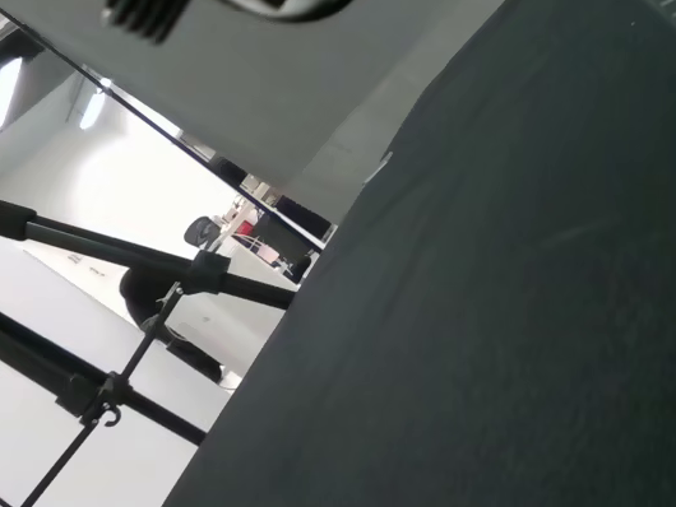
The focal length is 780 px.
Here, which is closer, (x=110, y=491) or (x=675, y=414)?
(x=675, y=414)

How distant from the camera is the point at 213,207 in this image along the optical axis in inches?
261.54

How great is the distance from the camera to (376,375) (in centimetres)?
31.9

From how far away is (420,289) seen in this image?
0.347 meters

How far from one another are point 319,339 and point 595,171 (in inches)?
9.23

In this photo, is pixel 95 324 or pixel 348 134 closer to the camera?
pixel 348 134

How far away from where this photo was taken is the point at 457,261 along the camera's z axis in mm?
327

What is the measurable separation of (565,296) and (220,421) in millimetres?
393

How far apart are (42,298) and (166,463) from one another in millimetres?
712

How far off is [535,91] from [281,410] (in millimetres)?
219

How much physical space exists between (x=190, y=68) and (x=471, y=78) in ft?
5.186

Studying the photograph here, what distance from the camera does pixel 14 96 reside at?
683.9cm

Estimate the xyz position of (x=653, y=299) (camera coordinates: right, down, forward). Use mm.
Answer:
(72, 11, 178)

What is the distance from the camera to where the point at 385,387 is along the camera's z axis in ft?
0.980

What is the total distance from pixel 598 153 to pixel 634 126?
0.63 inches

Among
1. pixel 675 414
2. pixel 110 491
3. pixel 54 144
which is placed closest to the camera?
pixel 675 414

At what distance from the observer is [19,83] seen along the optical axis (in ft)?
22.635

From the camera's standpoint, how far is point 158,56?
2.074 metres

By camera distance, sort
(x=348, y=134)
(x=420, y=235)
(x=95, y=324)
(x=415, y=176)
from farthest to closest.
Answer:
(x=95, y=324) > (x=348, y=134) > (x=415, y=176) > (x=420, y=235)

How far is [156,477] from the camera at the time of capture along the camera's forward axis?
1994 mm

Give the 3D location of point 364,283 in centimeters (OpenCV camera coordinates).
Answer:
(1.5, 1.8, 45.7)

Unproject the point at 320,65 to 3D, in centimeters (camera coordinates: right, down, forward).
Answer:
(-4.4, -48.5, 199.6)

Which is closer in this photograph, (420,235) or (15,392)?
(420,235)
